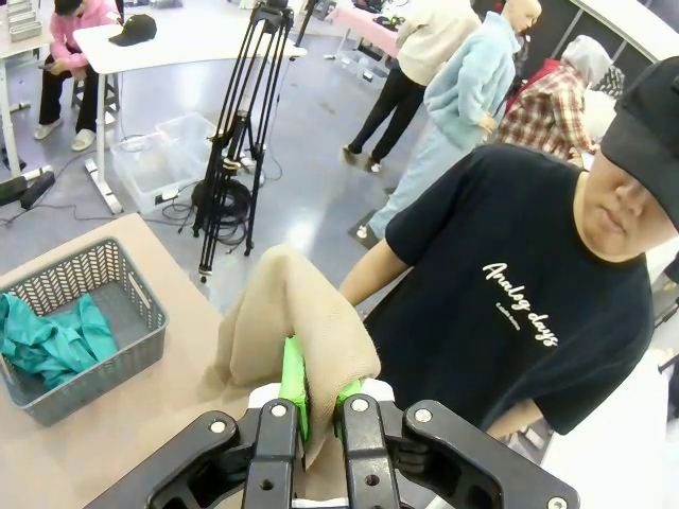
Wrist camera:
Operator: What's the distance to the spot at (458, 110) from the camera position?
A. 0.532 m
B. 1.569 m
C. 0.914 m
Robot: B
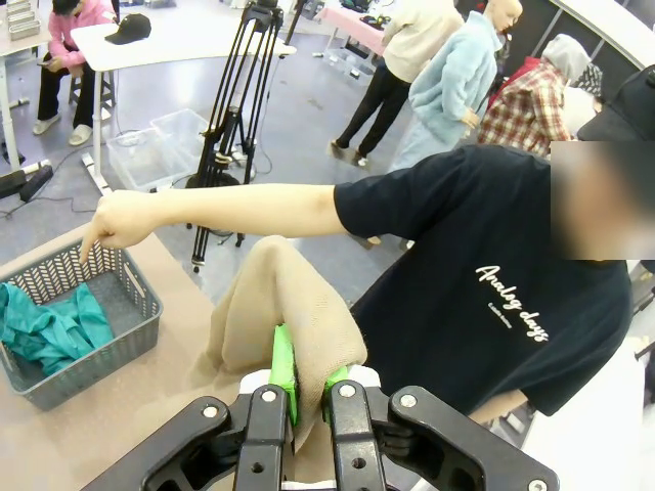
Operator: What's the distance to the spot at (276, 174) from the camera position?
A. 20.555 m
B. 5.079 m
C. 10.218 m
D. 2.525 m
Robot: D
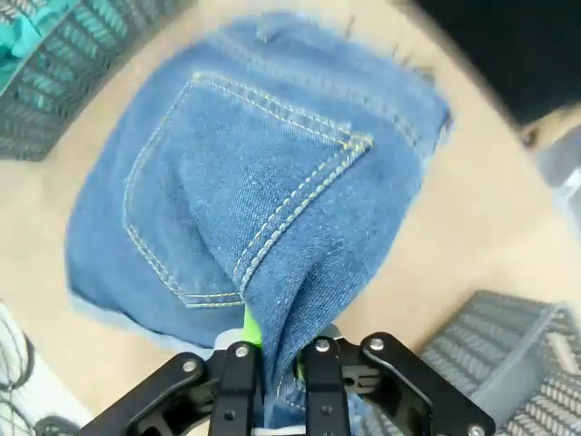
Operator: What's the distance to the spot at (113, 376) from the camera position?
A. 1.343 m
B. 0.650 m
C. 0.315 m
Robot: C
